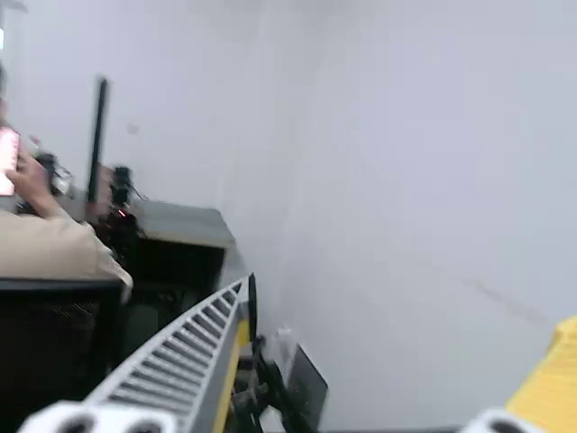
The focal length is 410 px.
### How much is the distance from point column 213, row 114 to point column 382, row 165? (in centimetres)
113.3

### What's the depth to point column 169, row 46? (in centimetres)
199.5

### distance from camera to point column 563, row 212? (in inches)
31.3

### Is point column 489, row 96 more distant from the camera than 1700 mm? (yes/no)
No.

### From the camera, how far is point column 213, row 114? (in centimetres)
212.7

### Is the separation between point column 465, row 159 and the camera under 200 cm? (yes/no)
Yes.

